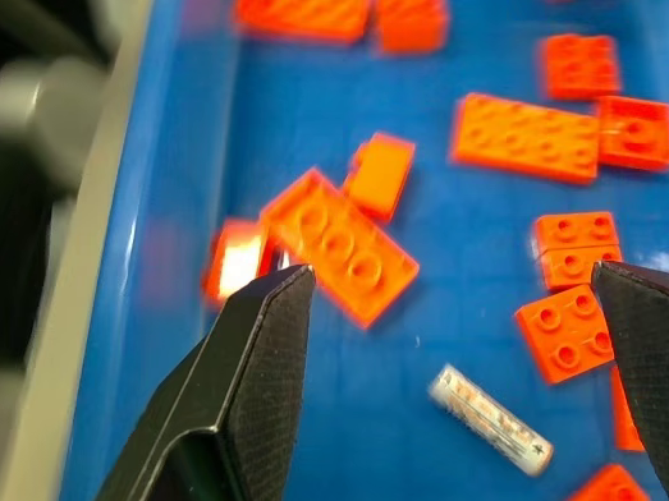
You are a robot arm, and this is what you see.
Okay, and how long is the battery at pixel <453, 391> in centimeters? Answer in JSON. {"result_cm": 4.7}
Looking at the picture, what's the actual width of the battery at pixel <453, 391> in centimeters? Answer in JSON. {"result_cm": 1.2}
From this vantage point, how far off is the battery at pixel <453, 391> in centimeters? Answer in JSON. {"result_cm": 17.4}
